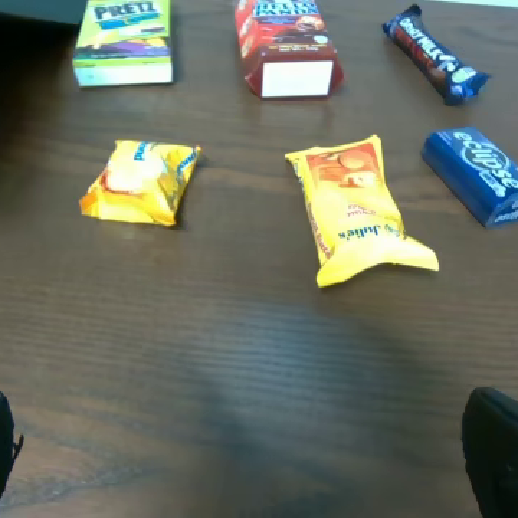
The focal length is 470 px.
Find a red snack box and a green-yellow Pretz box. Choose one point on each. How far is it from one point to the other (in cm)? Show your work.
Red snack box: at (289, 62), depth ≈ 35.9 cm
Green-yellow Pretz box: at (124, 38), depth ≈ 38.6 cm
Difference across the image ≈ 13.8 cm
Depth difference = 38.6 − 35.9 = 2.7 cm
Distance = √(difference across the image² + depth difference²) = √(13.8² + 2.7²) = 14.1 cm
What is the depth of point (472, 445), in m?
0.090
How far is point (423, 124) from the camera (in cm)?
36.9
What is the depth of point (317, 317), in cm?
25.2
